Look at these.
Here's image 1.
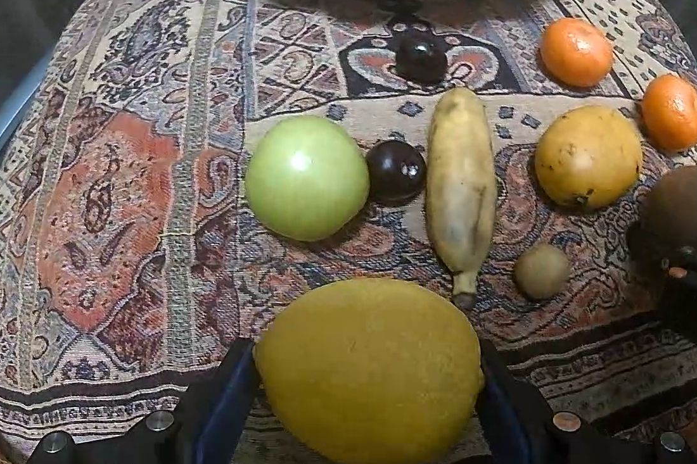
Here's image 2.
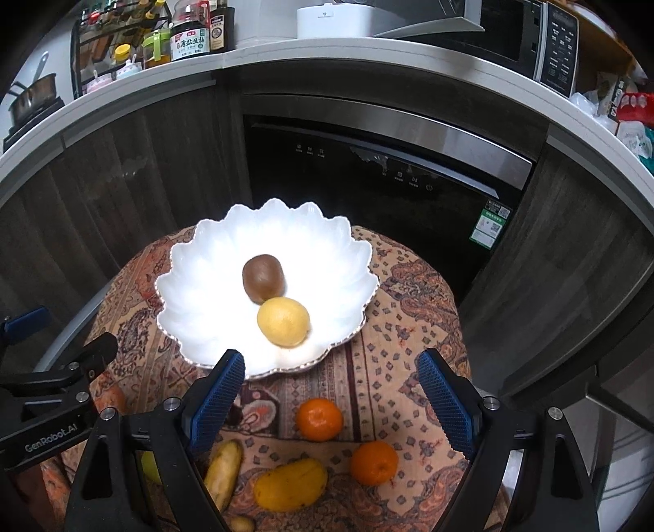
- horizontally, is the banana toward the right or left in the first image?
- right
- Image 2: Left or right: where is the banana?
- left
